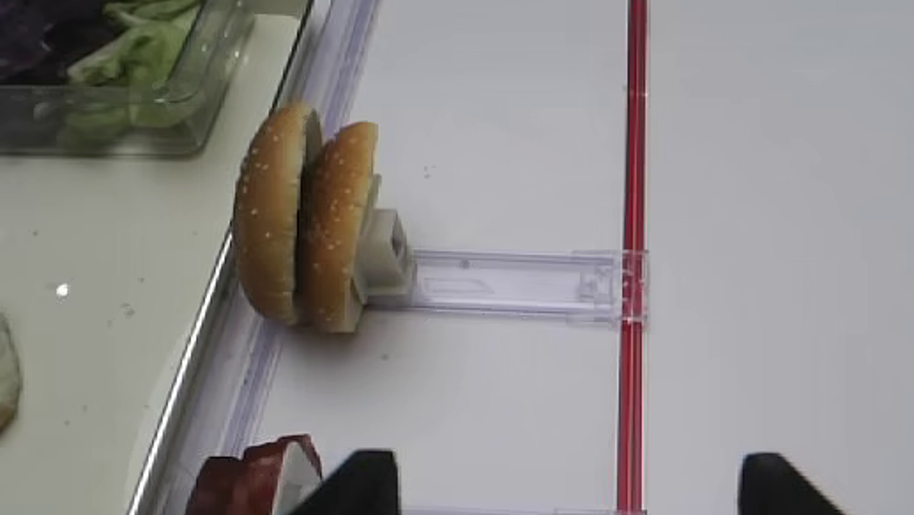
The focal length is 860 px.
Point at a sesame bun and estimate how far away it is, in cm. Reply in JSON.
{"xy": [289, 138], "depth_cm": 33.1}
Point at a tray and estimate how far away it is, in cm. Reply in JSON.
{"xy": [112, 243], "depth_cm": 42.0}
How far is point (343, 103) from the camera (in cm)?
47.4
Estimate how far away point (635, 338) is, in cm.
38.8
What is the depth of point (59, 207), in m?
0.433
